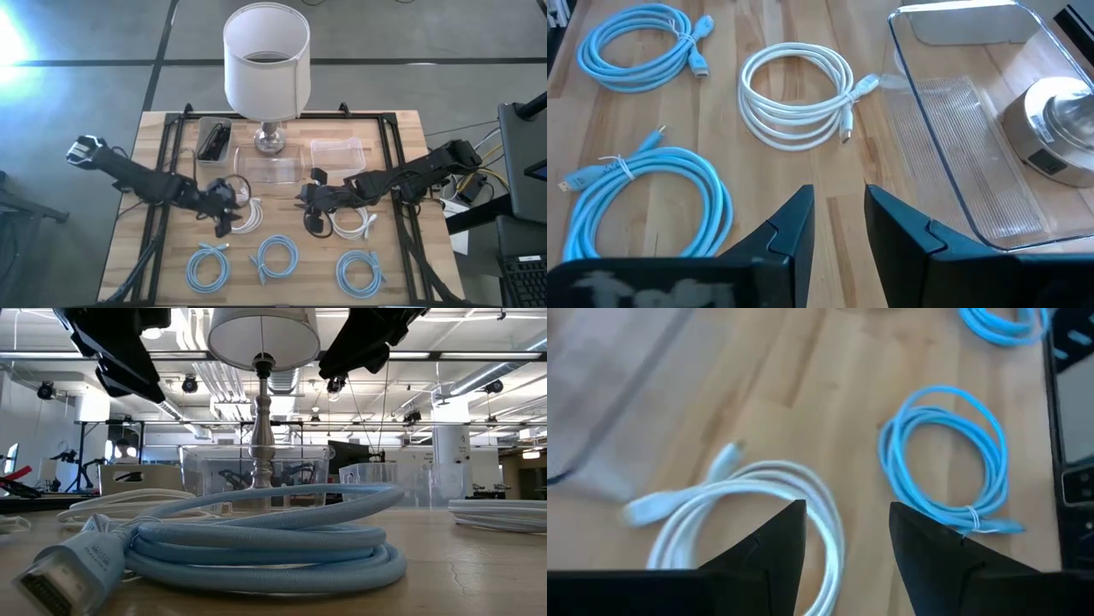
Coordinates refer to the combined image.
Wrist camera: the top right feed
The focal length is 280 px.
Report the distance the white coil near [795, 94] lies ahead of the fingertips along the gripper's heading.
About 25 cm
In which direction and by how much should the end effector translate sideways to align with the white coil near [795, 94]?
4 cm left
